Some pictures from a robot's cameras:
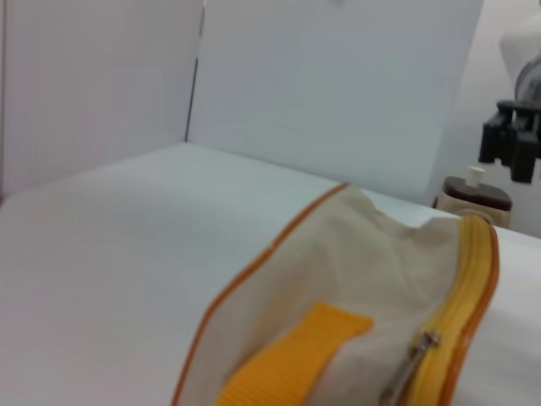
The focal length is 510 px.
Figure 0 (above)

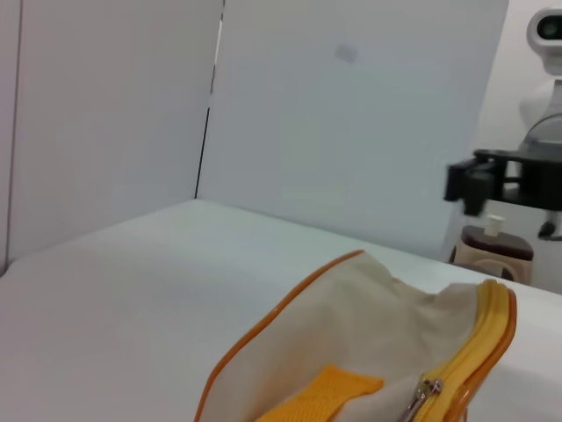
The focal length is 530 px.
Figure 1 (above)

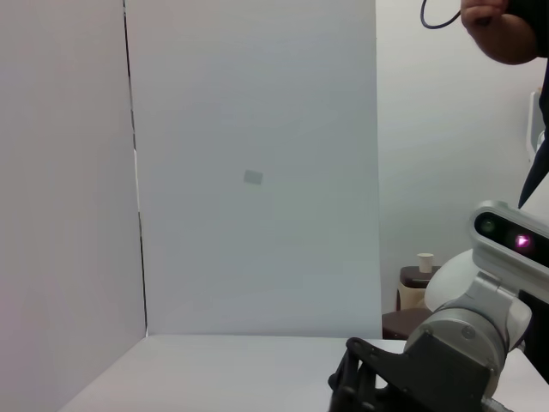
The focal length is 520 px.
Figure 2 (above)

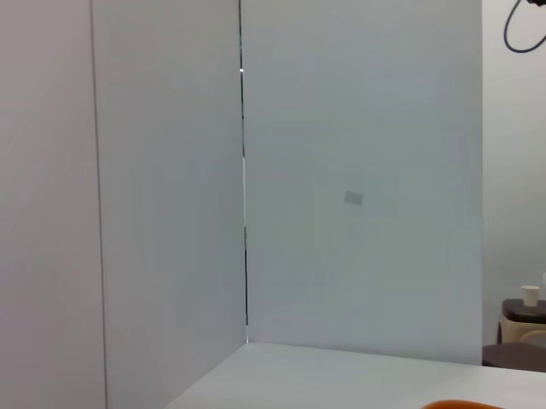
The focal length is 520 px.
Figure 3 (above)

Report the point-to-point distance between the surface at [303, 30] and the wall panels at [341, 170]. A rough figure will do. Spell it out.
Twenty-five centimetres.

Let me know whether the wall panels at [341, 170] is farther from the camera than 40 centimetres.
Yes.

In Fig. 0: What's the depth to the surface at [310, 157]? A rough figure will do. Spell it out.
Eighty-four centimetres.

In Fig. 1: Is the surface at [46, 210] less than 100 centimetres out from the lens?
Yes.

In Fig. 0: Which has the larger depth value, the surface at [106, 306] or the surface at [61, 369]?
The surface at [106, 306].

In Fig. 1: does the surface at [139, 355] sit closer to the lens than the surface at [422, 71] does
Yes.

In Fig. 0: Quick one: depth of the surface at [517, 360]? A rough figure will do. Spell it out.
Forty-two centimetres.

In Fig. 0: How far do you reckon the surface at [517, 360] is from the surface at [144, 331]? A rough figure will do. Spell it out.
Thirty centimetres.

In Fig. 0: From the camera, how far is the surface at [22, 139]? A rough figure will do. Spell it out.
Fifty-three centimetres.

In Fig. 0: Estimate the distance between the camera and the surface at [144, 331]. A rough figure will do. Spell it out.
Thirty-six centimetres.

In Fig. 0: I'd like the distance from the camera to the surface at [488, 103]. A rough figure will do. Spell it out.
Two hundred thirty-seven centimetres.

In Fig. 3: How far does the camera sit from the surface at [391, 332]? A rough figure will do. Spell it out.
Eighty-nine centimetres.

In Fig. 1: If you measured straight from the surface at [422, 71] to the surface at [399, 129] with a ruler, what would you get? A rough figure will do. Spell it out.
Nine centimetres.

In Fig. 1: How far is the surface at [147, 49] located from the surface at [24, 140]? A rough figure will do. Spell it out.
Twenty-two centimetres.

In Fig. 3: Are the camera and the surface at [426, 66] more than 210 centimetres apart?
No.

